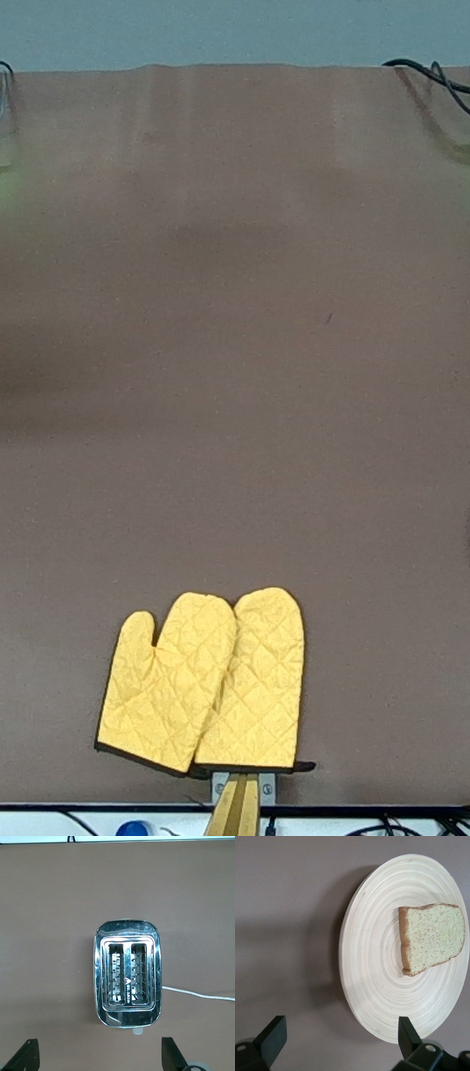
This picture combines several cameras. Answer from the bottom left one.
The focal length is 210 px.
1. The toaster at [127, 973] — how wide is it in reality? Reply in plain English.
Maybe 153 mm.
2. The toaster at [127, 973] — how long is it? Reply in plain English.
Looks like 247 mm.
